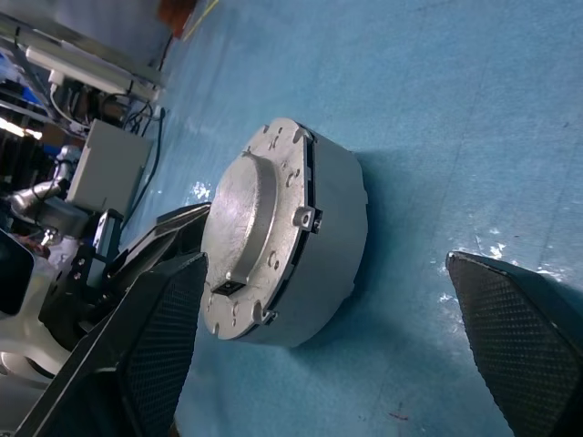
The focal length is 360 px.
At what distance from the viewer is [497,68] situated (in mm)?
117

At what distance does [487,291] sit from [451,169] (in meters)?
0.052

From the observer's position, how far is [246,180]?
139 mm

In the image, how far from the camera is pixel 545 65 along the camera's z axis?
0.105 m

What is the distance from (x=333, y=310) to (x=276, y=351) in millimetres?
49

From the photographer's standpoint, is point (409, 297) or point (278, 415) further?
point (278, 415)

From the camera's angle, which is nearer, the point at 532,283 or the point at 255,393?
the point at 532,283

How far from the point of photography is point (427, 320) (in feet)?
0.365

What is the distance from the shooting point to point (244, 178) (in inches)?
5.57

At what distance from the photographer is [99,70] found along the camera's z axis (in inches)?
30.64

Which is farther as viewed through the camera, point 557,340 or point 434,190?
point 434,190

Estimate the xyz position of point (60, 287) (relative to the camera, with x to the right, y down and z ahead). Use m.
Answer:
(-0.116, 0.034, 0.181)

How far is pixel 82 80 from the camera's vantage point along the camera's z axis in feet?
2.569

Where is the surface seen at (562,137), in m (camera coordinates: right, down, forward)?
(0.073, -0.022, 0.096)

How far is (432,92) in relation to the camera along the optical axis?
0.138 m

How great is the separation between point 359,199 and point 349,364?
0.060 meters

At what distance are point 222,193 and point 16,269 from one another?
11.2 centimetres

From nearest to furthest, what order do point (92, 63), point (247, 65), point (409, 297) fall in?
point (409, 297) → point (247, 65) → point (92, 63)

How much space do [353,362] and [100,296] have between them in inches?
5.34

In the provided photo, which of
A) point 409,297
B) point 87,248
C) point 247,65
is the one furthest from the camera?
point 247,65

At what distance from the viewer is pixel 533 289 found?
0.071 meters

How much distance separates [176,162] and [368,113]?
0.365m

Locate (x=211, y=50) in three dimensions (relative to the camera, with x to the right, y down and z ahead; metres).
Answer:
(-0.106, -0.233, 0.490)
